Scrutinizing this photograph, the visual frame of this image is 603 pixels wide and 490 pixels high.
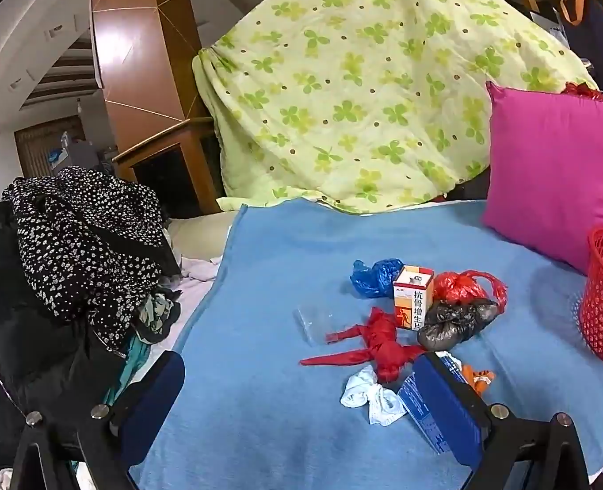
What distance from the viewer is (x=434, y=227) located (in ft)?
2.08

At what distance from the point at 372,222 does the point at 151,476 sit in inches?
29.16

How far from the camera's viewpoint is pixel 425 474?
17.5 centimetres

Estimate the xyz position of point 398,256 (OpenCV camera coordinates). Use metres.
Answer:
(0.207, 0.021, 0.558)

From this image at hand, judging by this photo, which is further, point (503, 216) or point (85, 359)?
point (503, 216)

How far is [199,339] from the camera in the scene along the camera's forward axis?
1.499 ft

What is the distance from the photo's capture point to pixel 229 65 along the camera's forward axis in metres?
0.94

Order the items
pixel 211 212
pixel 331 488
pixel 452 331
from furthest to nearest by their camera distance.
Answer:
pixel 211 212, pixel 452 331, pixel 331 488

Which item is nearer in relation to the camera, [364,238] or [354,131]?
[364,238]

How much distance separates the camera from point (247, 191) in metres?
1.11

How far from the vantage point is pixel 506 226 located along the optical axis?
50.0cm

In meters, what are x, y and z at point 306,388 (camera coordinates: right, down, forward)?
(0.007, 0.187, 0.320)

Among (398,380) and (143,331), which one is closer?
(398,380)

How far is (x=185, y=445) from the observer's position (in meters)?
0.26

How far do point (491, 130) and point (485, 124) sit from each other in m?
0.21

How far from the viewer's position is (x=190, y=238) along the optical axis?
0.83m

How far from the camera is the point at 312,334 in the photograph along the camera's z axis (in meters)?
0.41

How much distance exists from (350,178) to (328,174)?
0.08m

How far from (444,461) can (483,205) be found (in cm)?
76.3

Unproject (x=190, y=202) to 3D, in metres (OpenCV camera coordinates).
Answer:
(-0.446, -0.179, 1.028)

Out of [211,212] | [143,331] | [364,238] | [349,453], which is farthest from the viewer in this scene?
[211,212]

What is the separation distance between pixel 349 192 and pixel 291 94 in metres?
0.46

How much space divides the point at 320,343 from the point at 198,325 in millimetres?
256
